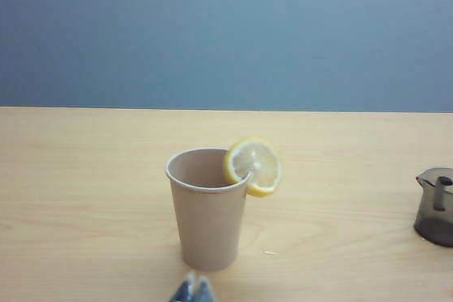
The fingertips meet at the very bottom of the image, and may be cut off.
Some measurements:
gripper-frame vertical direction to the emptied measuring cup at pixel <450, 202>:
down
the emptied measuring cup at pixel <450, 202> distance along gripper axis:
0.22 m
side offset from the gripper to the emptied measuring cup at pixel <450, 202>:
0.22 m right
